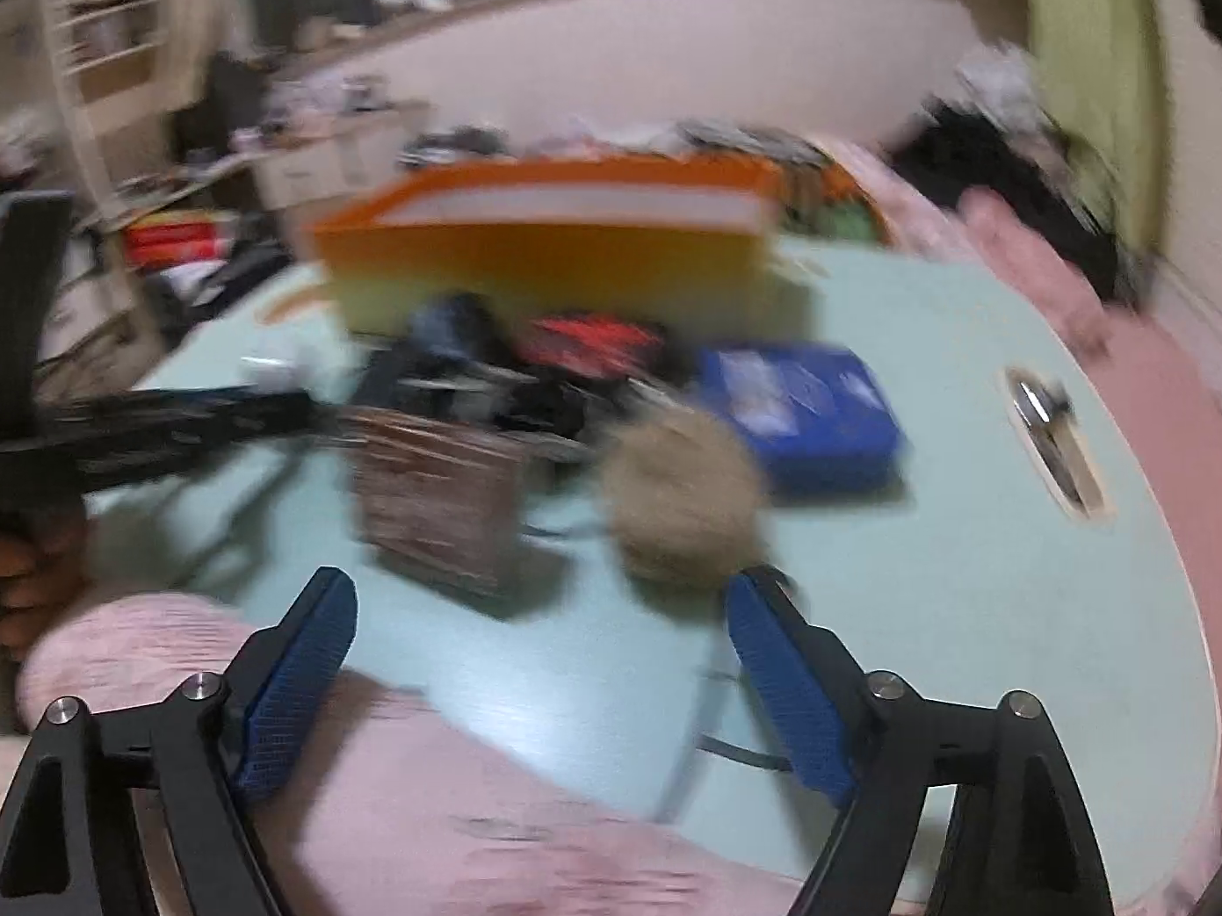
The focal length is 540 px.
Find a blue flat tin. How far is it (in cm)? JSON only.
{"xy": [803, 402], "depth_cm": 16.3}
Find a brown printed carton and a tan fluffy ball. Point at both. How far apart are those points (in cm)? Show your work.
Brown printed carton: pixel (444, 507), depth ≈ 14.0 cm
Tan fluffy ball: pixel (679, 497), depth ≈ 13.0 cm
Gap in the image plane ≈ 6.0 cm
Depth gap = 14.0 − 13.0 = 1.0 cm
Distance = √(gap in the image plane² + depth gap²) = √(6.0² + 1.0²) = 6.1 cm
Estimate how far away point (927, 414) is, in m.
0.18
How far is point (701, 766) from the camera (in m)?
0.10
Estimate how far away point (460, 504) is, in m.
0.14
